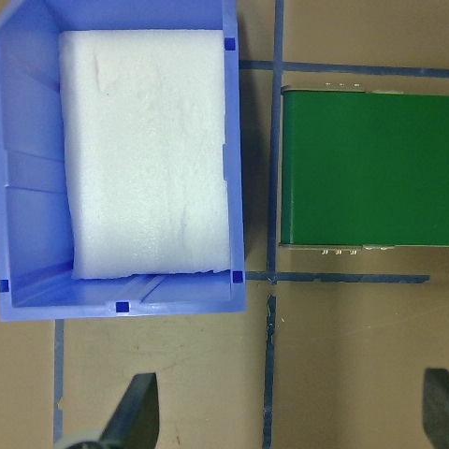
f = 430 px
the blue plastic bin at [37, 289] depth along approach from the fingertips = 23 centimetres
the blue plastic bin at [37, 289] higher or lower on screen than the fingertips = higher
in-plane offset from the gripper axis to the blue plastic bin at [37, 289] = 21 centimetres to the left / 3 centimetres down
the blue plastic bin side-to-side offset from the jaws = 21 centimetres to the left
